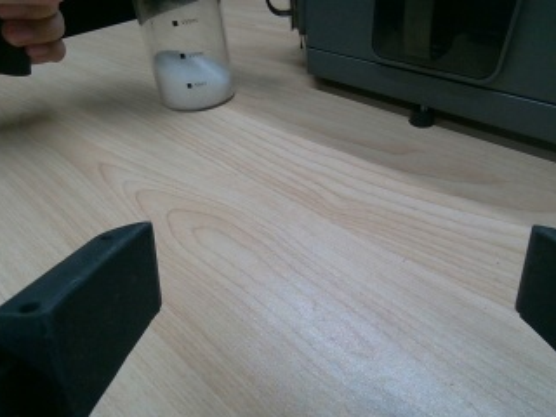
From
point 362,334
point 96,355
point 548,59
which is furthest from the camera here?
point 548,59

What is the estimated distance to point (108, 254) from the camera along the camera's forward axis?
2.99 inches

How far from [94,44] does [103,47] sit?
0.126 ft

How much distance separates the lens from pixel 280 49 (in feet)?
1.821

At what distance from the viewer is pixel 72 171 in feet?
1.148

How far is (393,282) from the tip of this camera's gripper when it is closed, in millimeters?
122

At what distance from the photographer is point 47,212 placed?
30.4 cm

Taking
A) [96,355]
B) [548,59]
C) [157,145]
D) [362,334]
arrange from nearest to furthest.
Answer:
[96,355]
[362,334]
[548,59]
[157,145]

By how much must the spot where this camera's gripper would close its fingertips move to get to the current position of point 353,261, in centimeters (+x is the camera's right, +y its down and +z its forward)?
(3.0, 2.6, 12.0)

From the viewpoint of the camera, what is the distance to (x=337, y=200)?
27.8 cm

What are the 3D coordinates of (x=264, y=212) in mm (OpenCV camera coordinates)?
(-9, 3, 277)

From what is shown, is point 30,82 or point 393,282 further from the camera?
point 30,82

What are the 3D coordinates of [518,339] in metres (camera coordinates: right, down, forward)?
(0.120, 0.065, 0.179)

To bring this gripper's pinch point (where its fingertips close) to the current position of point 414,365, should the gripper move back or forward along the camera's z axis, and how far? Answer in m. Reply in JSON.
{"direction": "forward", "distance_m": 0.065}

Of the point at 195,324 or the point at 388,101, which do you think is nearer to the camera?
the point at 195,324

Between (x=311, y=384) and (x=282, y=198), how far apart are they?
5.65 inches

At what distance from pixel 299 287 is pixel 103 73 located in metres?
0.477

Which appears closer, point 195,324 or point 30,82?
point 195,324

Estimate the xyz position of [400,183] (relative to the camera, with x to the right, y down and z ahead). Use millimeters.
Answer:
(95, -19, 286)

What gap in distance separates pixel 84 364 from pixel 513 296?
211 millimetres

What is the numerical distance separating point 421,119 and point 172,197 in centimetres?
23.3

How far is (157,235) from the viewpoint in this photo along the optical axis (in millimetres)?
271

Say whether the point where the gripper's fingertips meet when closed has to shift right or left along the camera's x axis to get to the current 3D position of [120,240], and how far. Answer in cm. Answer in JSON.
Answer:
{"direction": "left", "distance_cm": 5.0}

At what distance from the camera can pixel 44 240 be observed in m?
0.279

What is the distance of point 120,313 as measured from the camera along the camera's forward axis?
0.079m

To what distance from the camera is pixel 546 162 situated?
0.941ft

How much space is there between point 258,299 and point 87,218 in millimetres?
158
